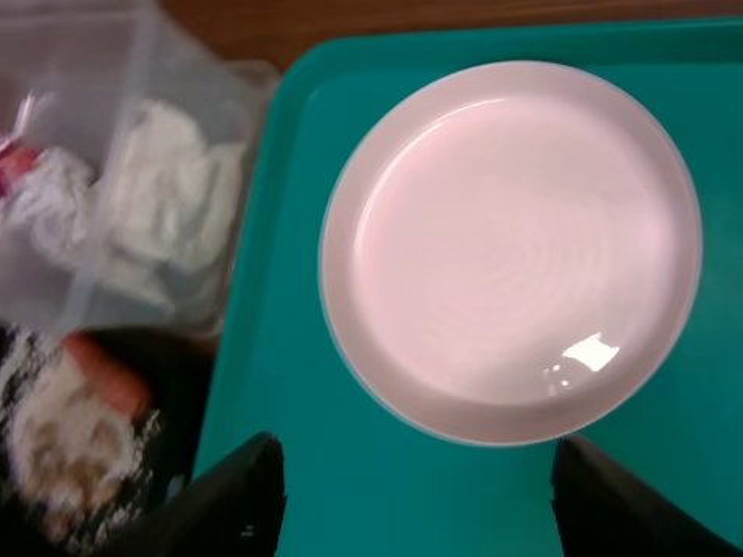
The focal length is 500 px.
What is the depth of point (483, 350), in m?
0.255
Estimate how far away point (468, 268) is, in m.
0.264
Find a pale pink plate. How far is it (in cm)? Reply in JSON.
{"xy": [510, 245], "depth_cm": 25.6}
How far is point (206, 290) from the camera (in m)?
0.333
